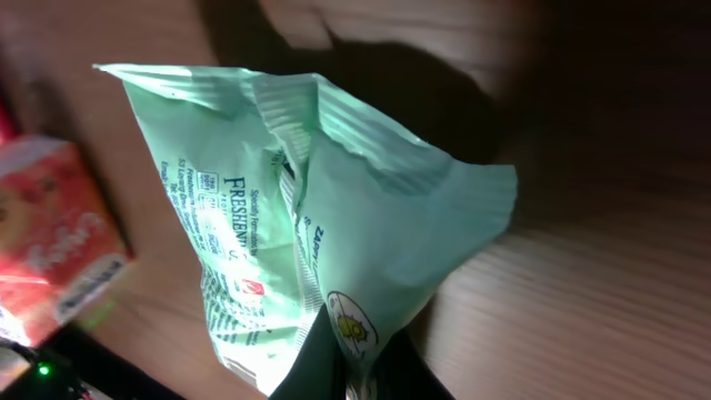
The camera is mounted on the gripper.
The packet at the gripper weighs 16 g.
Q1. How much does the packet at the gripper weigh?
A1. It weighs 16 g.

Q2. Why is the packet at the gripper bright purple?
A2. It isn't purple; the packet is pale green.

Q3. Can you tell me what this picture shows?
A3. A dark gripper is at a crumpled, pale green packet above a brown wood-like surface, with a red package and some dark items at the left edge.

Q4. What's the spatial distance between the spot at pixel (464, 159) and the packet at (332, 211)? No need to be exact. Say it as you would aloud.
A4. Three centimetres

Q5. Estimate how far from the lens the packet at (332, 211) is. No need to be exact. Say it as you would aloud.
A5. Seven centimetres

